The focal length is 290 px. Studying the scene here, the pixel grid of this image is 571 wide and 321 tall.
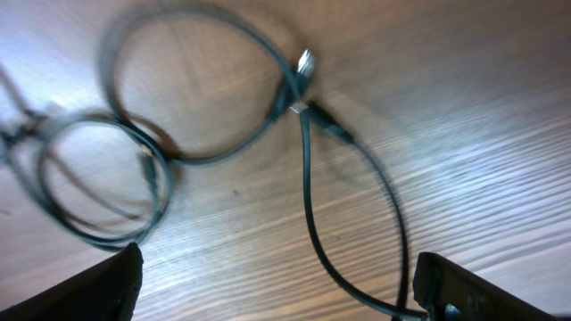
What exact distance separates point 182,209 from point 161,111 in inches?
3.38

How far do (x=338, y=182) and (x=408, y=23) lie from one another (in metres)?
0.13

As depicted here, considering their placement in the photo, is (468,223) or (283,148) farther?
(468,223)

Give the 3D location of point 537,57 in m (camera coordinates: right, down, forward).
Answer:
(0.185, -0.074, 0.208)

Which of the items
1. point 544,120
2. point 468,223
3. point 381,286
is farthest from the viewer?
point 381,286

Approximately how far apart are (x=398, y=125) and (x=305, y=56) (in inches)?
3.54

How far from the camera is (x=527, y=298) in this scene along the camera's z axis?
312mm

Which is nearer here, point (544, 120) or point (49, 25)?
point (49, 25)

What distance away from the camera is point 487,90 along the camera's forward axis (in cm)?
21.6

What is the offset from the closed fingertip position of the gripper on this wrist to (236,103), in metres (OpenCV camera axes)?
(-0.034, -0.076, 0.119)

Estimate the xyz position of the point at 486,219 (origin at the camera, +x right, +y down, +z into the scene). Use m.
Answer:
(0.189, 0.056, 0.266)

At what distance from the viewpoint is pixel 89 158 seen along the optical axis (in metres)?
0.23

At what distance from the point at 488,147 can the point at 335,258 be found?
0.537ft

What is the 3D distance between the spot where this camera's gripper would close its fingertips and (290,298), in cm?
23.2

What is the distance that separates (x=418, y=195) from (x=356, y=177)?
60 mm

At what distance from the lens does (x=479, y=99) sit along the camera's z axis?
219 millimetres

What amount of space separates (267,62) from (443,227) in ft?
0.72

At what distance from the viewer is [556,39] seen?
20.3 cm

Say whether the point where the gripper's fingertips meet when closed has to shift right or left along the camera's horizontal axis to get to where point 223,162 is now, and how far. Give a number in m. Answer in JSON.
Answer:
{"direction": "left", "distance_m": 0.047}

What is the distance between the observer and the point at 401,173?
243mm

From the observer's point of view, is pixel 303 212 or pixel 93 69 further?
pixel 303 212

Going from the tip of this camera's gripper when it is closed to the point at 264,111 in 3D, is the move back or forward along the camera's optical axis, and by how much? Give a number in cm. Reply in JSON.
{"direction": "forward", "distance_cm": 12.2}

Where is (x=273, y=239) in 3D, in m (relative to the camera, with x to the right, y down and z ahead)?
(-0.009, 0.073, 0.266)

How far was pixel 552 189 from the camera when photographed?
0.26 m

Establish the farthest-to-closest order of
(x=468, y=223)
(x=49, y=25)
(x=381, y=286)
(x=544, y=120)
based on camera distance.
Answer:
(x=381, y=286), (x=468, y=223), (x=544, y=120), (x=49, y=25)

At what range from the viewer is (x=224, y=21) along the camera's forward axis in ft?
0.63

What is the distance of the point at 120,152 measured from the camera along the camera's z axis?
22.6cm
